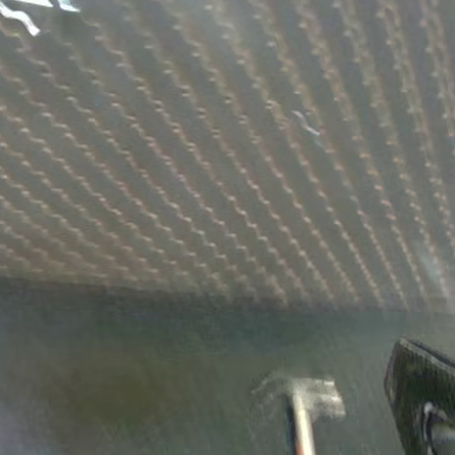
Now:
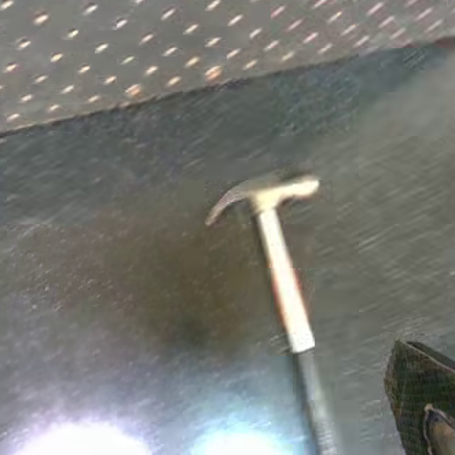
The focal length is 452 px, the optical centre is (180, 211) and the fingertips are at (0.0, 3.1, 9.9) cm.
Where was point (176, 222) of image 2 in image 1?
[224, 384]
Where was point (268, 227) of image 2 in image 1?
[303, 422]
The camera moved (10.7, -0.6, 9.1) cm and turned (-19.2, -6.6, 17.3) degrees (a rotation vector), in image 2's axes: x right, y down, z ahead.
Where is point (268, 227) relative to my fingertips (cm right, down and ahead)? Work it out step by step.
Match in image 1: (303, 422)
Lens distortion: small
Without the rotation = (303, 422) rotated by (19.2, 6.6, -17.3) degrees = (382, 214)
Disparity in x = 382 − 268 = 114 px
Pixels from centre = 382 − 180 = 202 px
Depth = (focal length × move right − pixels from centre × move ahead) ÷ disparity = (452 × 10.7 − 202 × 9.1) ÷ 114 = (4836.4 − 1838.2) ÷ 114 = 2998.2 ÷ 114 = 26.3 cm
Right of the camera = (x − centre x) × depth ÷ focal length = (268 − 180) × 26.3 ÷ 452 = 5.1 cm
Down from the camera = (y − centre y) × depth ÷ focal length = (227 − 211) × 26.3 ÷ 452 = 0.9 cm
From the fingertips = (right, down, depth) − fingertips = (5.1, 0.9, 26.3) − (0.0, 3.1, 9.9) = (5.1, -2.2, 16.4) cm
Would the fingertips close on that exact spot? no
